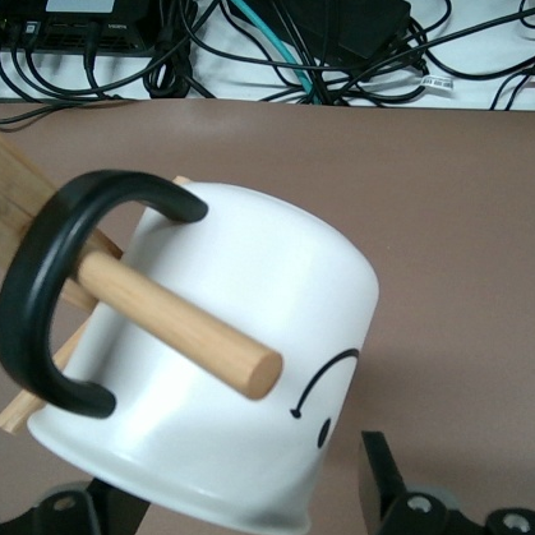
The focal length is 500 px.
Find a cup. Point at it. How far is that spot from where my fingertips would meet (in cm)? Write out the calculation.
Where the fingertips would meet: at (255, 469), depth ~ 16.4 cm
Cup: at (218, 456), depth ~ 12.5 cm
Ahead = object depth - fingertip depth = 12.5 - 16.4 = -3.9 cm
Right of the fingertips ~ -0.7 cm
Down from the fingertips ~ -1.8 cm
Straight-line distance = sqrt(ahead**2 + right**2 + down**2) = sqrt((-3.9)**2 + (-0.7)**2 + (-1.8)**2) = 4.4 cm
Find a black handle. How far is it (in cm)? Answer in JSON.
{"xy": [45, 261], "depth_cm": 10.2}
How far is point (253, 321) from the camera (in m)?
0.130
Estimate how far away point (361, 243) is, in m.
0.445
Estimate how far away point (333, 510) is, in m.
0.382
